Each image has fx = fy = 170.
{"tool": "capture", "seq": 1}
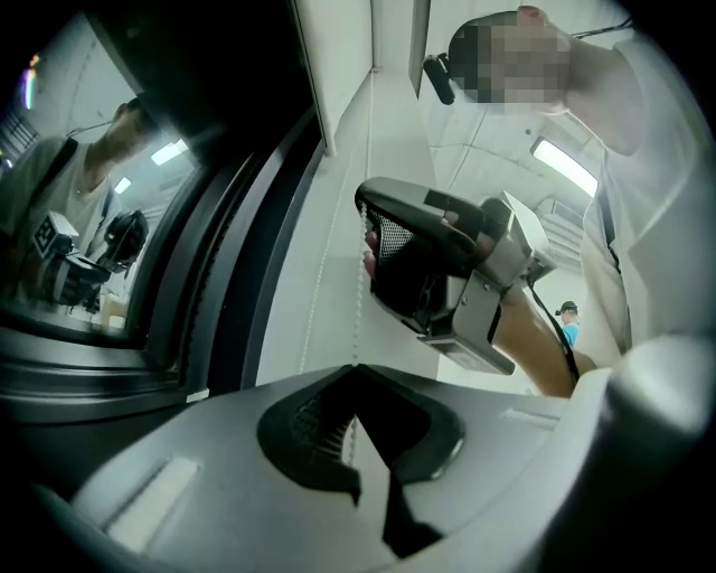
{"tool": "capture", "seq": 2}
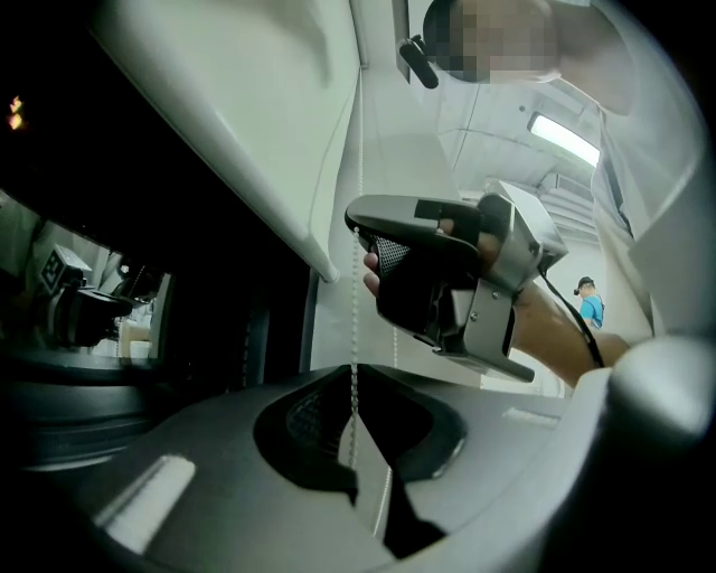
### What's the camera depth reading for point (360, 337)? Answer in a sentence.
It's 8.5 in away.

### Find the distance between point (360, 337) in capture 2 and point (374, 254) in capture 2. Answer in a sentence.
The distance is about 4.7 in.

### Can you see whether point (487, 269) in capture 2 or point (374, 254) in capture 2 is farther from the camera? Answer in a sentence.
Point (374, 254) in capture 2 is more distant.

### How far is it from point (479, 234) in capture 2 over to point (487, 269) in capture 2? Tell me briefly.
Roughly 1.1 in in a straight line.

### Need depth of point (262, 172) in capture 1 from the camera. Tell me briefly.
Somewhere near 7.6 in.

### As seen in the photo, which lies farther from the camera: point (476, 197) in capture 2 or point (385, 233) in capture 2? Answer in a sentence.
Point (476, 197) in capture 2 is the farther one.

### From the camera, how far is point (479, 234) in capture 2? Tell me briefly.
About 4.1 in.

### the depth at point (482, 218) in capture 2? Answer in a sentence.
Point (482, 218) in capture 2 sits about 4.1 in away.

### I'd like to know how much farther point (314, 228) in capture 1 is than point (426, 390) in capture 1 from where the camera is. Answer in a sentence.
My estimate is 7.2 in.

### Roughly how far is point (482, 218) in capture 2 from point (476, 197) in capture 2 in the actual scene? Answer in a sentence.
My estimate is 80.9 in.

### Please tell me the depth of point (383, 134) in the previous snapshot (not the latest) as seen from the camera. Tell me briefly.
About 12.7 in.

